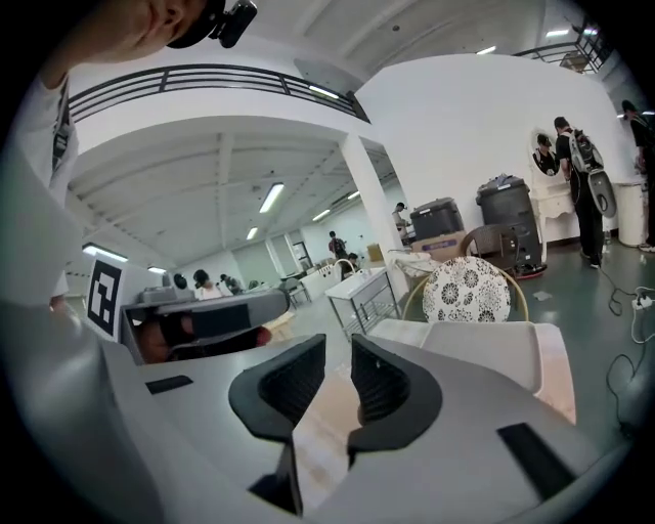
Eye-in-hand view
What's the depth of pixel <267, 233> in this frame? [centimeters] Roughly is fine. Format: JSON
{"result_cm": 503}
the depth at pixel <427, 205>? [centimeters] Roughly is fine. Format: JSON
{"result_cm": 165}
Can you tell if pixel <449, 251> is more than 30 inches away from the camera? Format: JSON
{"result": true}
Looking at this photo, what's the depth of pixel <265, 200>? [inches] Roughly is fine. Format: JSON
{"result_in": 105}
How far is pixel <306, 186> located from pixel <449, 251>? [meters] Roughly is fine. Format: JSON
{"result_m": 3.27}
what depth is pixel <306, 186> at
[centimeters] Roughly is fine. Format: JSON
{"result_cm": 348}
